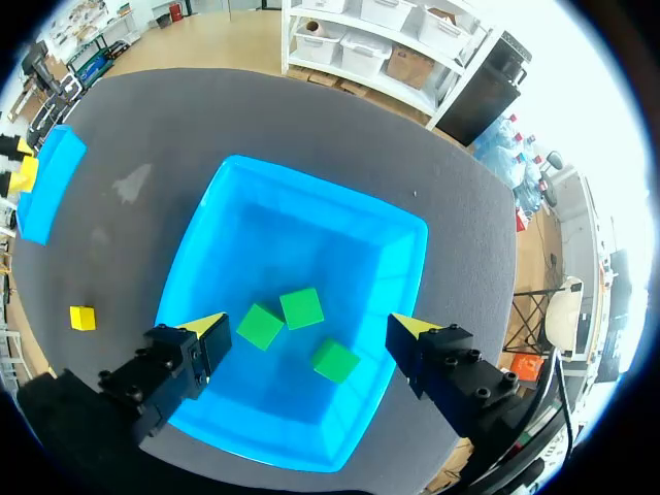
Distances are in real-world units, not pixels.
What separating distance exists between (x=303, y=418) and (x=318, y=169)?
26.9cm

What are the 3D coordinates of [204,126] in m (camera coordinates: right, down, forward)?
(-0.154, -0.157, 0.240)

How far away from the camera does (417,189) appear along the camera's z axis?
0.243 m

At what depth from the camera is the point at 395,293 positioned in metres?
0.158

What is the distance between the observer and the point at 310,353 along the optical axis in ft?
0.608

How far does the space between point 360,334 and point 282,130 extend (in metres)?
0.248

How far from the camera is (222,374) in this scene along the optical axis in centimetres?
17.2

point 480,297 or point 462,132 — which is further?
point 462,132

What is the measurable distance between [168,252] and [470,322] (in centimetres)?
36.8

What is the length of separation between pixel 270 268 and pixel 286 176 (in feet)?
0.296

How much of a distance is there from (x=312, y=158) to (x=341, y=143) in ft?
0.141

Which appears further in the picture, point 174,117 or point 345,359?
point 174,117

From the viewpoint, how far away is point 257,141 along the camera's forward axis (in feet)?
0.783

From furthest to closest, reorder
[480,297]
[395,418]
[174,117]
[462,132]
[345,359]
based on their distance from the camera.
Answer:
1. [462,132]
2. [174,117]
3. [480,297]
4. [395,418]
5. [345,359]

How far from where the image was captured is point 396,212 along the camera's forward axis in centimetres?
15.2

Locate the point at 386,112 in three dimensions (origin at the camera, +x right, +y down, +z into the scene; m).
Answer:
(0.101, -0.188, 0.269)

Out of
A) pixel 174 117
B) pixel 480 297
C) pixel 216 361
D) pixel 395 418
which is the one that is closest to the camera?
pixel 216 361

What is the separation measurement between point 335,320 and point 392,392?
11.1cm

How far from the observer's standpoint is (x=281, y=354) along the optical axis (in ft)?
0.600

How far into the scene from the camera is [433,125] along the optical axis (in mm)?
1158

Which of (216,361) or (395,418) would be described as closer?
(216,361)

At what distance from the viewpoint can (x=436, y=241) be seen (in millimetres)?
229

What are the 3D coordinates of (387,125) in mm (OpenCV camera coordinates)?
(98, -162, 263)
